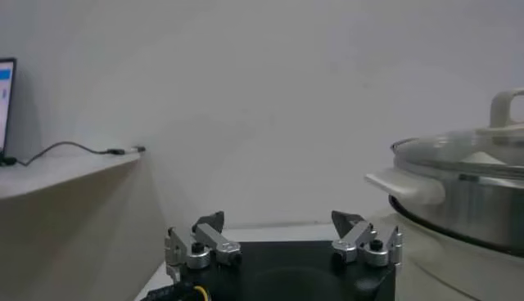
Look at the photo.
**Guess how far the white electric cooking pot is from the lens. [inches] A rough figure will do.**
About 9 inches

